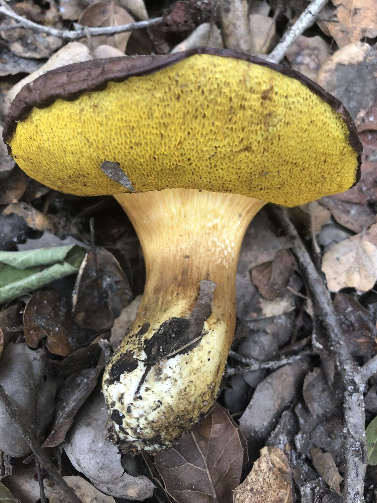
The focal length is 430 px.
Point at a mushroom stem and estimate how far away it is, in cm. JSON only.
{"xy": [177, 313], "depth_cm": 14.0}
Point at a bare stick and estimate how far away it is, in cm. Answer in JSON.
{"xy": [265, 364], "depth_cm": 16.0}
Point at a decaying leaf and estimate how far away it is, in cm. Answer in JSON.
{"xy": [102, 454], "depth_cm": 14.2}
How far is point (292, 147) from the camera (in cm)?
11.9
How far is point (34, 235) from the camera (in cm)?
17.9
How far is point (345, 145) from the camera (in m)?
0.126
